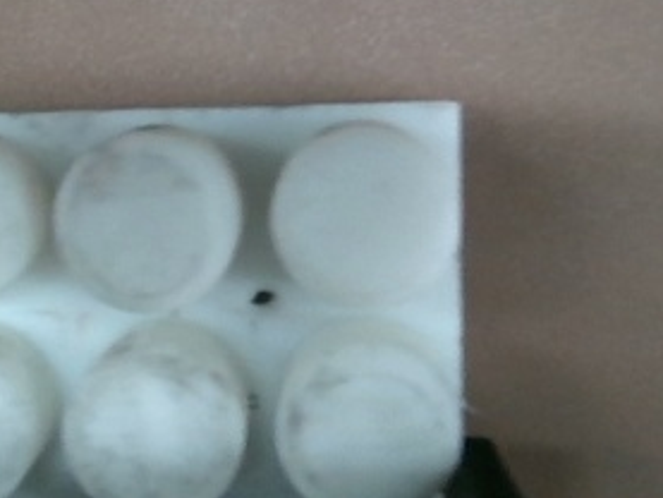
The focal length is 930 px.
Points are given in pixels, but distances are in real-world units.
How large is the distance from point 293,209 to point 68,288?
0.042 m

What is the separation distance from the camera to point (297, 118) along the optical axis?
148 millimetres

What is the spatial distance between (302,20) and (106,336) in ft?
0.200

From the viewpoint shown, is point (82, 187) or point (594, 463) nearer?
point (82, 187)

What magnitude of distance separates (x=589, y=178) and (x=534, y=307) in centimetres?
2.4

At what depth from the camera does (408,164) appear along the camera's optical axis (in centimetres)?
13.4

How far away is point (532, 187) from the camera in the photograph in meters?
0.158

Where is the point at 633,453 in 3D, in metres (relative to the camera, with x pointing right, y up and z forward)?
(0.050, -0.034, 0.166)

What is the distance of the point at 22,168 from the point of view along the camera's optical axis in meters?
0.141

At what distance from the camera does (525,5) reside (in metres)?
0.152

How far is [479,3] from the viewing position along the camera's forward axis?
0.497 feet

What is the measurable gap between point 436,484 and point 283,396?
2.6cm

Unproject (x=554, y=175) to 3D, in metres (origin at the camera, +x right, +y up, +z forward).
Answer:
(0.037, 0.012, 0.157)

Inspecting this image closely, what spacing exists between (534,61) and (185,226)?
0.211 ft

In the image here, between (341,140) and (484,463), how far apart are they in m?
0.053

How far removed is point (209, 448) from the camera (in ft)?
0.470

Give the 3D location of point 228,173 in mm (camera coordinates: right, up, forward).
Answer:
(-15, 11, 138)

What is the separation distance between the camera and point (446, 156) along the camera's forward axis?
144 millimetres

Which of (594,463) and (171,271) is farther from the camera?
(594,463)

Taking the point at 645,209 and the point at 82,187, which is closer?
the point at 82,187

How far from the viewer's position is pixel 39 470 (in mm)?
156
